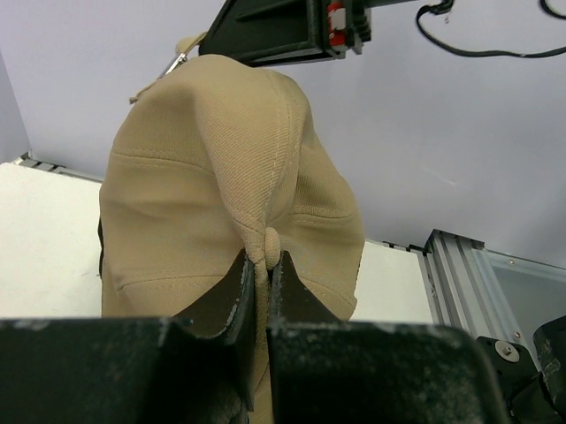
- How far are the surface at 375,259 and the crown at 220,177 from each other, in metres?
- Roughly 0.450 metres.
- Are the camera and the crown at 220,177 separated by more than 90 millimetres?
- Yes.
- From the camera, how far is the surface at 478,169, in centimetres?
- Roughly 53.8 centimetres.
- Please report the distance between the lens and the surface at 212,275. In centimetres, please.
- Roughly 14.8 centimetres.
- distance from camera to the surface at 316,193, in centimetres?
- Roughly 17.0 centimetres.
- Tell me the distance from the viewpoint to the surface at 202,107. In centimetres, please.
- Roughly 14.3 centimetres.
